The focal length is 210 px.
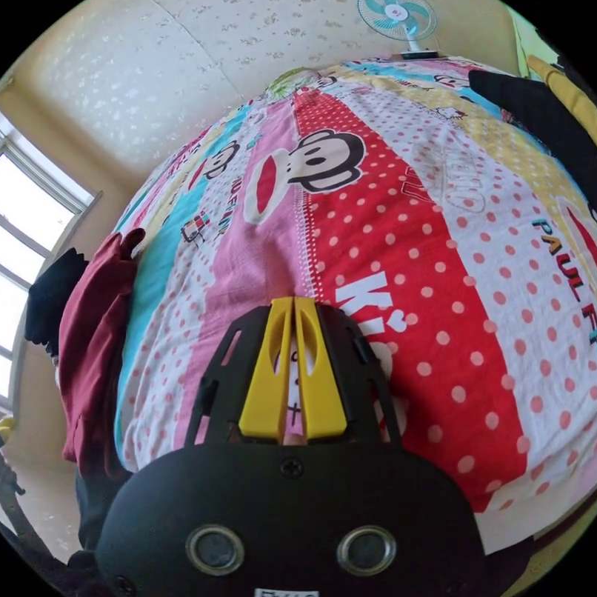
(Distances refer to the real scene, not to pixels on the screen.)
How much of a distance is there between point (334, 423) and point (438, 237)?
0.114 metres

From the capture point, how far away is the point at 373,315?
0.332 feet

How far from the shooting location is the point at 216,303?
0.533 feet

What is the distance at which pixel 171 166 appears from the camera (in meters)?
0.767

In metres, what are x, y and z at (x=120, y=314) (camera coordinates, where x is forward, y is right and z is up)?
(0.225, -0.248, -0.019)

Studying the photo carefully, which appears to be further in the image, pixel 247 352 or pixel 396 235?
pixel 396 235

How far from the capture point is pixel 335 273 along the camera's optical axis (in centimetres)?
12.6

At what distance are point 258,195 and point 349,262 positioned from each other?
0.157 metres

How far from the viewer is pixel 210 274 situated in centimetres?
18.9

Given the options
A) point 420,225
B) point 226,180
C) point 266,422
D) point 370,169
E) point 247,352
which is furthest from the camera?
point 226,180

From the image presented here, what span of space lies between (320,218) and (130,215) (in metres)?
0.961

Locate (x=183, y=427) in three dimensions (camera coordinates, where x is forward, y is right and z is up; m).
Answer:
(0.114, -0.080, -0.089)

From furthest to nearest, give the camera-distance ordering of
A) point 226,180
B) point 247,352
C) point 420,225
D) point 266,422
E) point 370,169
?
point 226,180 > point 370,169 > point 420,225 > point 247,352 > point 266,422

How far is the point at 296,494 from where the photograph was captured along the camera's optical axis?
0.036 m

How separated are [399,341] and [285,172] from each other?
0.729 feet

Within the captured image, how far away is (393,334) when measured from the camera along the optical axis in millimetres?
91

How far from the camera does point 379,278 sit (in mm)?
110

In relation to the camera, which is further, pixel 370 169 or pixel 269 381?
pixel 370 169

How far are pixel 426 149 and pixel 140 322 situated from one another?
36.9cm

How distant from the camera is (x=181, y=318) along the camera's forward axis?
0.175 m

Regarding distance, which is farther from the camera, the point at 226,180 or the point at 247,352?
the point at 226,180

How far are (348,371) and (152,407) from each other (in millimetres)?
163

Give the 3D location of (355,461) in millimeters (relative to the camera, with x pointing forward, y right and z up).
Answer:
(43, 15, -43)
